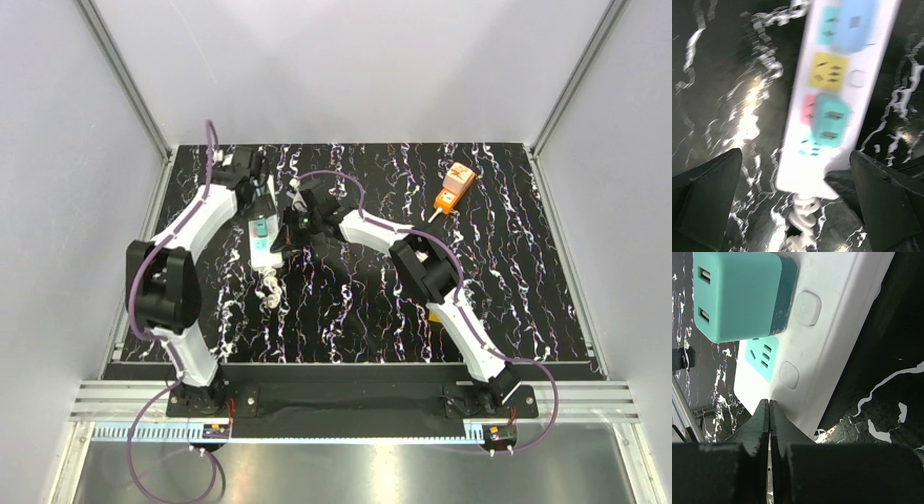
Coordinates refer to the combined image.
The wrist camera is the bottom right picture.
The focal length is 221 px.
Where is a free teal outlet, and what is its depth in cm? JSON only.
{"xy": [761, 356], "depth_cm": 15.1}
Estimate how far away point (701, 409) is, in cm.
39.6
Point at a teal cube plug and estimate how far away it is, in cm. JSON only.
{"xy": [739, 292], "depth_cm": 9.3}
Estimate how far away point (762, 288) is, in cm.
9.9
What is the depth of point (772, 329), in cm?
11.7
